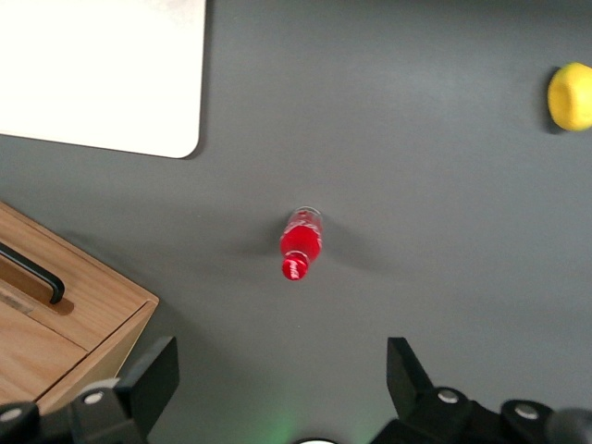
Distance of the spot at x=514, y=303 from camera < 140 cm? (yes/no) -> yes
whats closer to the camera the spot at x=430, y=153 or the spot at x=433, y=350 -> the spot at x=430, y=153
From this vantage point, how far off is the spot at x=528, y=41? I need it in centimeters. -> about 47.7 cm
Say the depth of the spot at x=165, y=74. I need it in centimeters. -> about 51.6 cm
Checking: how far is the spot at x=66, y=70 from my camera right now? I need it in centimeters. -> about 52.3 cm
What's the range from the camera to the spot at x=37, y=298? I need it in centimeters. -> about 47.4 cm
